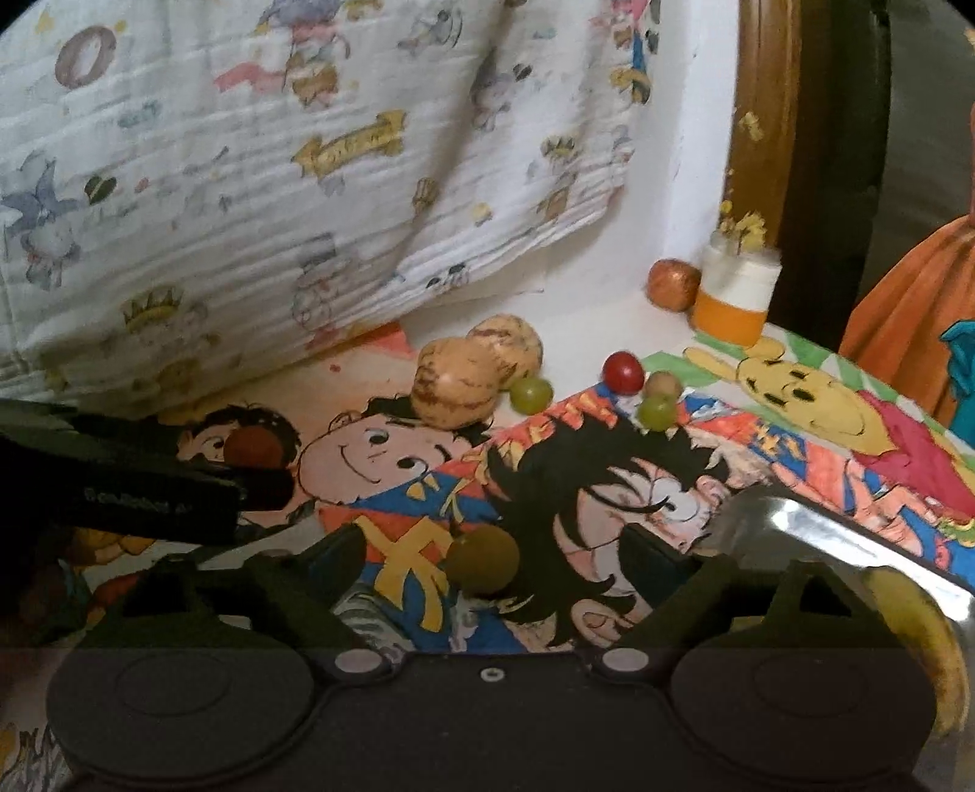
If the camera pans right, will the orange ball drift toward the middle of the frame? yes
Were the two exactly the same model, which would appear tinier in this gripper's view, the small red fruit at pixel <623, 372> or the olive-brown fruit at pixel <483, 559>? the small red fruit
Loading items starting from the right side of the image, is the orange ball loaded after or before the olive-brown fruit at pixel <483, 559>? before
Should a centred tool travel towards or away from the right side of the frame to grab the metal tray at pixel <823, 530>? towards
